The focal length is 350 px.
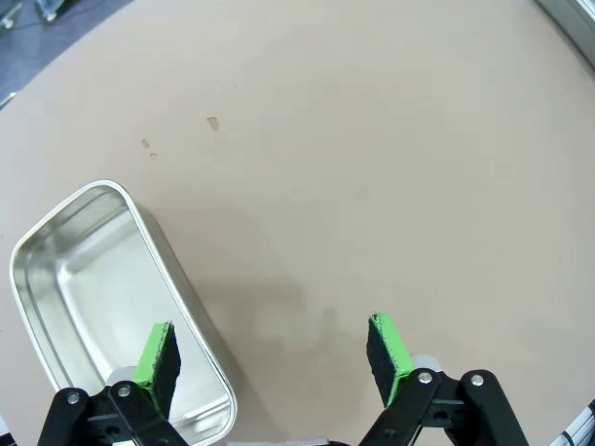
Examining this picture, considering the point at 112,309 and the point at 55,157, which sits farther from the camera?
the point at 55,157

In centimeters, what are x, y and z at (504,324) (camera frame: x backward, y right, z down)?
(-23.3, 16.1, 7.8)

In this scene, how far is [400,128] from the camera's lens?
256 mm

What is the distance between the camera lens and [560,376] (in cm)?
22.3

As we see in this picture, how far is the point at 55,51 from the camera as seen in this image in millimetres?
1282

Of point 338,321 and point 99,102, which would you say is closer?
point 338,321

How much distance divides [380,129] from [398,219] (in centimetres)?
7.0

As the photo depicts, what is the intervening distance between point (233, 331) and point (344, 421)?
10.6cm

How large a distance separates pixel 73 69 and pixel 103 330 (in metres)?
0.254

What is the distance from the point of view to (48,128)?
274 millimetres

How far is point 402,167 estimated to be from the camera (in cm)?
25.2

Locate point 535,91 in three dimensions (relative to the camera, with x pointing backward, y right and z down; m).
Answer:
(-0.257, 0.219, -0.122)

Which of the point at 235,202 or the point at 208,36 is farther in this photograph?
the point at 208,36

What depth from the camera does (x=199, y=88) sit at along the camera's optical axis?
268mm

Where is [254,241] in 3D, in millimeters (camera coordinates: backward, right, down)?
(-249, -30, 13)

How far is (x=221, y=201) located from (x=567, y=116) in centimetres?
32.2

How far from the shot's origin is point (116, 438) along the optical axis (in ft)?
0.275

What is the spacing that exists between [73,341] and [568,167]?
0.455 meters

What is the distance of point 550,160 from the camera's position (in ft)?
0.814

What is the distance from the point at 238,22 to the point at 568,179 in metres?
0.324

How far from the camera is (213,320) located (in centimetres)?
24.3
